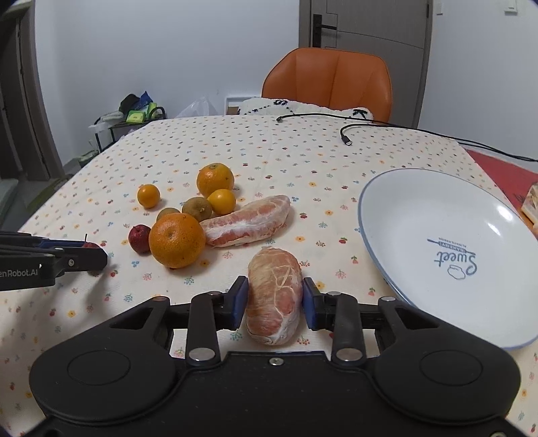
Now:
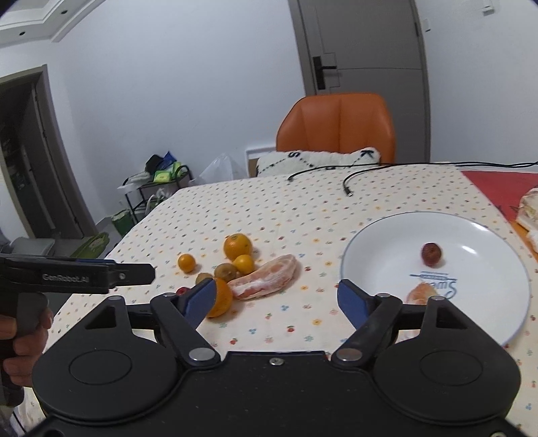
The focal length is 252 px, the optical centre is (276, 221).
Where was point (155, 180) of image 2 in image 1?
[128, 120]
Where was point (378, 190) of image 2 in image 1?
[379, 145]
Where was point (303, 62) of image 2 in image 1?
[303, 16]
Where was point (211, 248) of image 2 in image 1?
[181, 182]
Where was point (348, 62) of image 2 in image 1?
[349, 26]
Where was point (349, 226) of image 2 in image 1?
[351, 175]
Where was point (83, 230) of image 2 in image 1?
[50, 172]
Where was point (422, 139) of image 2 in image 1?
[411, 115]
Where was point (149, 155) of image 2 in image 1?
[125, 95]
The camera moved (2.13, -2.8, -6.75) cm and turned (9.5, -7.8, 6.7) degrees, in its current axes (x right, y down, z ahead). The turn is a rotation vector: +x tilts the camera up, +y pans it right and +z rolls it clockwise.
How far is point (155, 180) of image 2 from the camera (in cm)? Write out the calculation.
Match in image 1: (128, 120)
Lens distortion: too large to triangulate
Depth by eye ≈ 179.9 cm
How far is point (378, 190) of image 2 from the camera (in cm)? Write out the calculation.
Match in image 1: (379, 145)
Lens distortion: too large to triangulate
Depth by eye ≈ 44.2 cm
